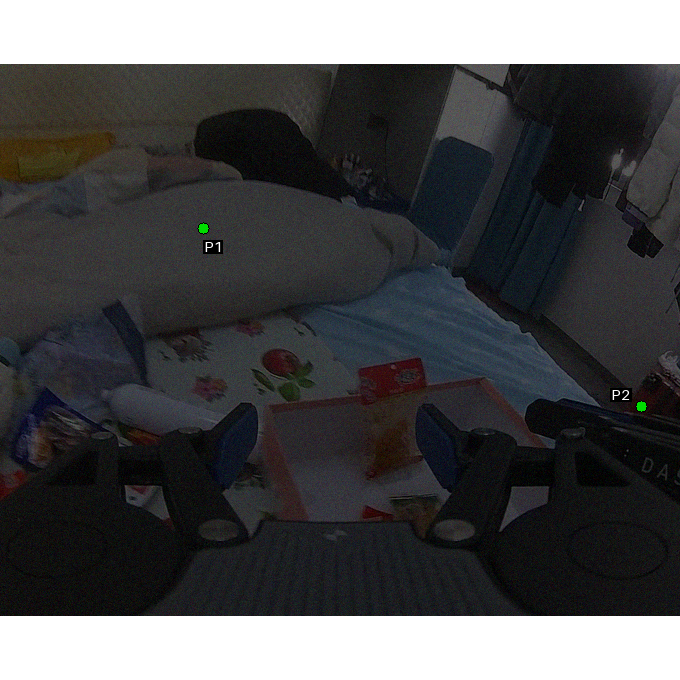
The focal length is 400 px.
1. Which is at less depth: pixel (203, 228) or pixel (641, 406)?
Pixel (203, 228)
